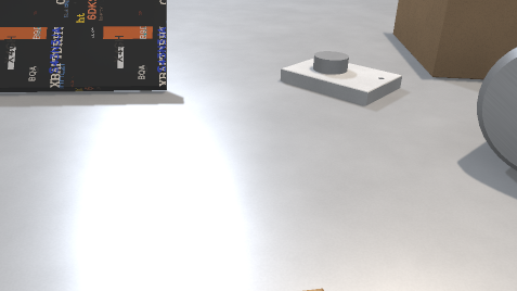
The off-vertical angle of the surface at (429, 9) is 0°.
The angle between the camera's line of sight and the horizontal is 27°.
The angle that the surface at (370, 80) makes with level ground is 0°.
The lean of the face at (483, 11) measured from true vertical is 0°.
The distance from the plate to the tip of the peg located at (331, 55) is 1 cm.
